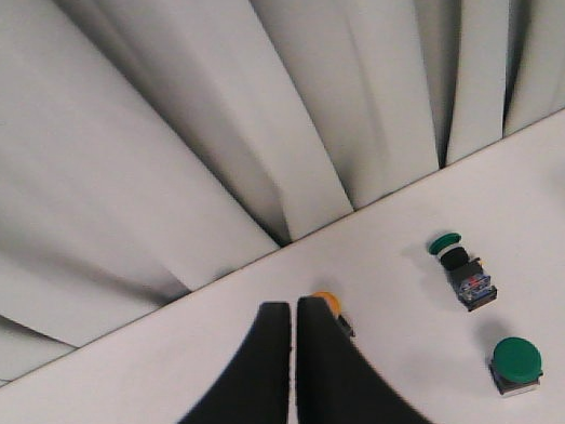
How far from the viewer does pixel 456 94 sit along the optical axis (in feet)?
1.70

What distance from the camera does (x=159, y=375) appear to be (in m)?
0.65

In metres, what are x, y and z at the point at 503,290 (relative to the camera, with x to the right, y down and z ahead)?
(0.234, 0.083, 0.555)

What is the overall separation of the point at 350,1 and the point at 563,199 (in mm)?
356

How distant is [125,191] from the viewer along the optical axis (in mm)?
476

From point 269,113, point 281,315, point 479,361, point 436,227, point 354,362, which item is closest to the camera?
point 354,362

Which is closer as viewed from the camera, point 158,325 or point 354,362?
point 354,362

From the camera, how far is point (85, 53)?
0.35 metres

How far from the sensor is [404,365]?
21.89 inches

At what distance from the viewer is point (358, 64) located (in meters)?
0.44

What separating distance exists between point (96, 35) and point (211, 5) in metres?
0.09

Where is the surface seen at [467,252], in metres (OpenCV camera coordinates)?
(0.208, 0.046, 0.589)

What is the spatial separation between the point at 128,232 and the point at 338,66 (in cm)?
26.1

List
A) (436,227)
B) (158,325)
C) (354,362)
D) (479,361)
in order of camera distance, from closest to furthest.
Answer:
(354,362)
(479,361)
(436,227)
(158,325)

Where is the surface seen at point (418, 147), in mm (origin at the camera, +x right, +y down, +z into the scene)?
(154, -73, 591)

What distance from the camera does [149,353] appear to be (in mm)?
667

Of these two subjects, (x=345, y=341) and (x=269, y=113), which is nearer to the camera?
(x=345, y=341)

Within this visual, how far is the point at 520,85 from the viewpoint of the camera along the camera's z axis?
0.56m

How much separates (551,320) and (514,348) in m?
0.10

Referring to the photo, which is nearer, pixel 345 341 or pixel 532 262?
pixel 345 341

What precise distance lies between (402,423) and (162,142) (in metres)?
0.40

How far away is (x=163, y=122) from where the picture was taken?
0.44m
